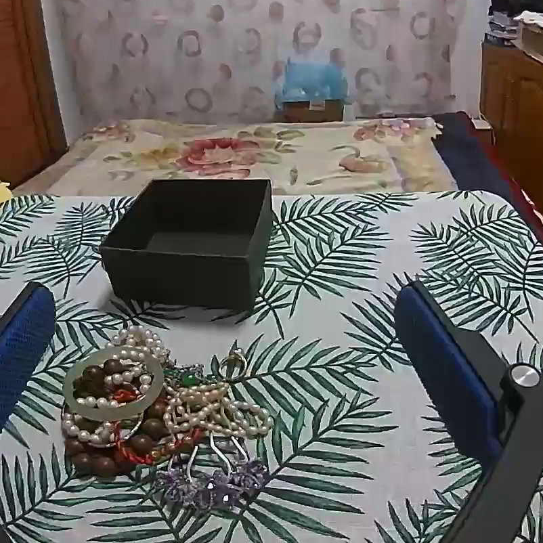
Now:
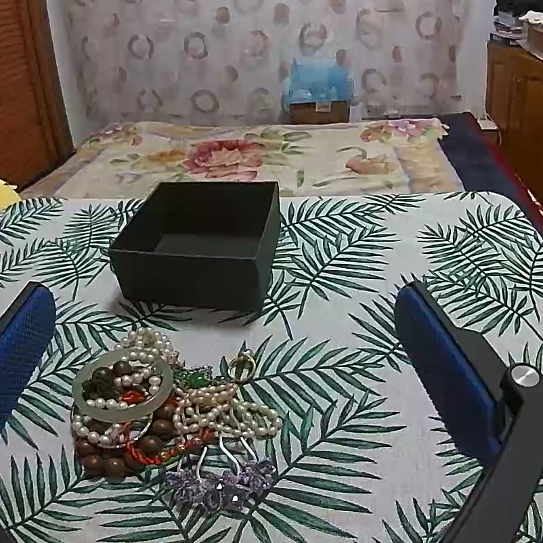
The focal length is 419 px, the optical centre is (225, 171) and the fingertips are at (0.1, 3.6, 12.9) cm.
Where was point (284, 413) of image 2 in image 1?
[275, 412]
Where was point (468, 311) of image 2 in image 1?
[461, 310]
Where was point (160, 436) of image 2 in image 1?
[151, 435]
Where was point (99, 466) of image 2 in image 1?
[89, 465]
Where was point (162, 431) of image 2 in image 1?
[152, 430]
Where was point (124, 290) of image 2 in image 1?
[116, 288]
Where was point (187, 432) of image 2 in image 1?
[177, 431]
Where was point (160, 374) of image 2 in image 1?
[150, 373]
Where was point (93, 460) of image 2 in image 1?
[84, 459]
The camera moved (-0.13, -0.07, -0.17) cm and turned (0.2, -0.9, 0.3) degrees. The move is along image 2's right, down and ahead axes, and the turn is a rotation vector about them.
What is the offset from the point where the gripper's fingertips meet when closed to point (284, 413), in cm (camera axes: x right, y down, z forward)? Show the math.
Same point in image 1: (275, 412)
Lens distortion: too large to triangulate
Estimated depth ~ 23.6 cm
Right of the camera ~ 3.8 cm
Down from the camera ~ 15.6 cm
Offset = (right, down, depth) - fingertips = (3.8, 15.6, 23.6) - (0.1, 3.6, 12.9) = (3.7, 12.0, 10.7) cm
Would closing now pinch that exact spot? no
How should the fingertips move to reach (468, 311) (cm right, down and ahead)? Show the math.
Same point in image 1: (461, 310)
Lens distortion: too large to triangulate
Estimated depth ~ 28.3 cm
Right of the camera ~ 19.7 cm
Down from the camera ~ 11.3 cm
Offset = (right, down, depth) - fingertips = (19.7, 11.3, 28.3) - (0.1, 3.6, 12.9) = (19.6, 7.7, 15.4) cm
Would closing now pinch that exact spot? no
